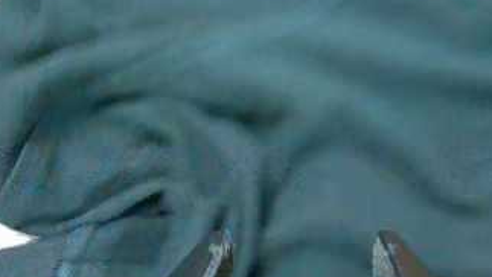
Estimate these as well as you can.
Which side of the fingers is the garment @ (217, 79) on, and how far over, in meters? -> 0.04 meters to the left
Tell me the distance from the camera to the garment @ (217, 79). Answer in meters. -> About 0.20 meters
